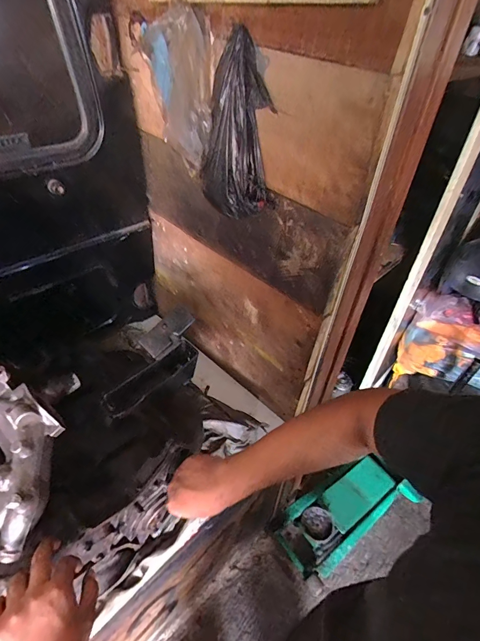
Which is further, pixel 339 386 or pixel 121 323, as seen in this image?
pixel 339 386

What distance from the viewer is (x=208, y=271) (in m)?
0.84

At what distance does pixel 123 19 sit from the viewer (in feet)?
2.16

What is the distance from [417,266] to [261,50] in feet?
2.67

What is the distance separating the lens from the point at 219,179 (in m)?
0.62

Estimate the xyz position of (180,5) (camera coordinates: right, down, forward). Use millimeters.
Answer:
(-86, -456, 522)

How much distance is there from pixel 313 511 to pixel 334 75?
1199 mm

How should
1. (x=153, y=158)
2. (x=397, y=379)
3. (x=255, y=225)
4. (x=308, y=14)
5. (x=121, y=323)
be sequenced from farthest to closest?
(x=397, y=379), (x=121, y=323), (x=153, y=158), (x=255, y=225), (x=308, y=14)

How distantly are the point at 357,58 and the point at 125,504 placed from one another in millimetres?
674

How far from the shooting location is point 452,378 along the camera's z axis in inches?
50.56

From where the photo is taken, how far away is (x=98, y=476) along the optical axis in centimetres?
56.1

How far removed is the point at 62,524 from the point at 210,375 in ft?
1.81

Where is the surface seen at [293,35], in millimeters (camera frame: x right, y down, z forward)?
(68, -358, 453)

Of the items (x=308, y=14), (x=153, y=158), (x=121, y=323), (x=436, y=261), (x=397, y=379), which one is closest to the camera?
(x=308, y=14)

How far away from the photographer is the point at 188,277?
0.92 meters

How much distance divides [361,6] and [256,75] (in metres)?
0.17

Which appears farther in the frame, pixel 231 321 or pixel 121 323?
pixel 121 323

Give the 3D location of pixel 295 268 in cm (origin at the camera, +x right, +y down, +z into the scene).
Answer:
(9.9, -9.4, 64.8)

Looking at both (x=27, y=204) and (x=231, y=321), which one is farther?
(x=231, y=321)

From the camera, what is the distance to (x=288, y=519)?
1289 millimetres

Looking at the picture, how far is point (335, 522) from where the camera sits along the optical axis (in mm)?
1190

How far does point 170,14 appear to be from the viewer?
1.764 feet

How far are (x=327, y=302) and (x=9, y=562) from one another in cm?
57.7
